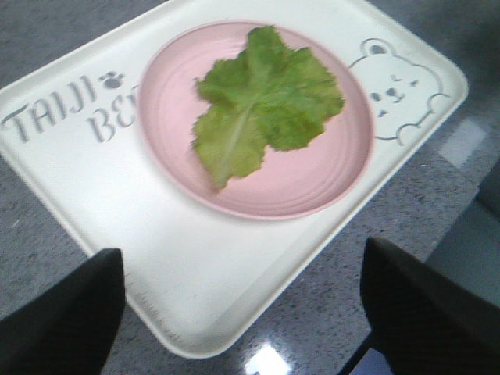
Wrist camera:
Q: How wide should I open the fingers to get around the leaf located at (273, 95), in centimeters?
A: 10.6 centimeters.
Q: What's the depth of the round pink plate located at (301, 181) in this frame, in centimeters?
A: 32.4 centimeters.
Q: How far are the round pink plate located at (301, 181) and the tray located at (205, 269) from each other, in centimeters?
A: 10.7 centimeters.
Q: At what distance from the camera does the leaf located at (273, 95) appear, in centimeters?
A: 32.7 centimeters.
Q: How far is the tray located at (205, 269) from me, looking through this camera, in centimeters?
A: 28.2 centimeters.
